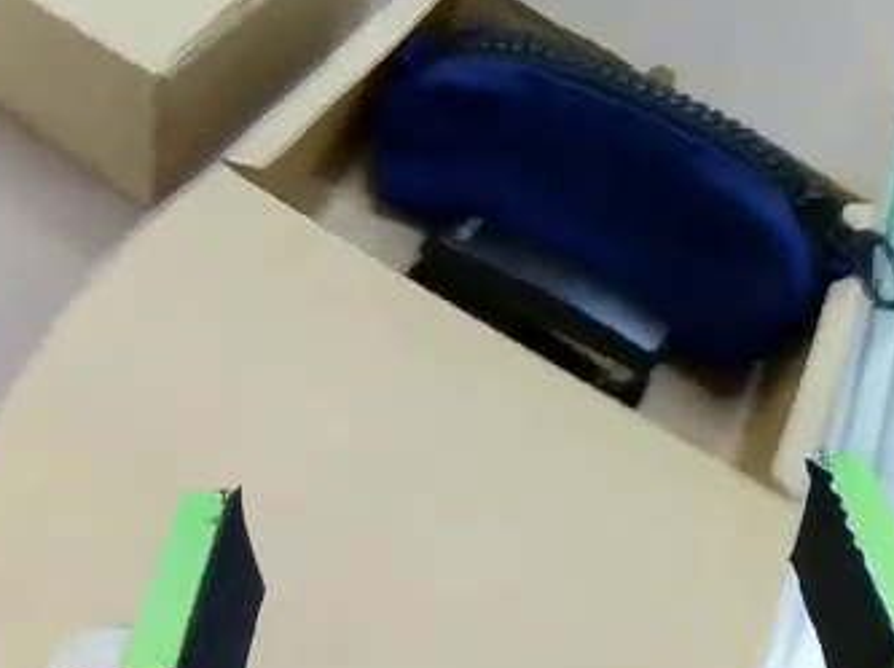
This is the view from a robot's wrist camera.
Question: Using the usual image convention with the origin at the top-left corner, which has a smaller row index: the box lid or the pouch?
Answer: the pouch

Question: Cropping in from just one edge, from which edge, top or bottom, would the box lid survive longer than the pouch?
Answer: top

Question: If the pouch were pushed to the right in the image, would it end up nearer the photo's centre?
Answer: no

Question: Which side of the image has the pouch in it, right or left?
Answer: right

